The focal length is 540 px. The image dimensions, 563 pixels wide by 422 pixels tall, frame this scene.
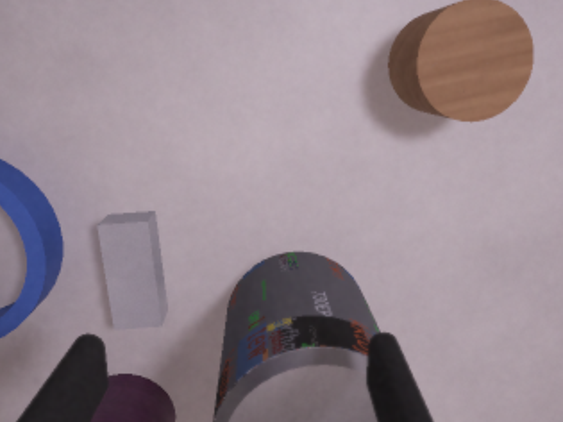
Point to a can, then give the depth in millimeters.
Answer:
(299, 396), 180 millimeters

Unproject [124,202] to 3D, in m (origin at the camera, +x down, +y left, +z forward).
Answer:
(-0.004, 0.078, 0.273)

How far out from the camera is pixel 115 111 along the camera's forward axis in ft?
0.861

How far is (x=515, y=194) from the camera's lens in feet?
0.920

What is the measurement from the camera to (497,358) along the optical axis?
30.4cm

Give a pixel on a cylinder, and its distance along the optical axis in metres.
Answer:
[463,59], 0.215 metres

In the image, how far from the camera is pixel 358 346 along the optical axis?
0.614 ft

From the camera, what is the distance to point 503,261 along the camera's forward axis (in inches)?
11.40

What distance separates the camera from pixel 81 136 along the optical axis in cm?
26.5

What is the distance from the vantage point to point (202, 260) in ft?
0.926

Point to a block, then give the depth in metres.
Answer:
(133,270), 0.261 metres

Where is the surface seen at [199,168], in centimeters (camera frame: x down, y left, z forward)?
(-2.0, 4.0, 27.1)

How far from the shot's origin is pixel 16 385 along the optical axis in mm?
295
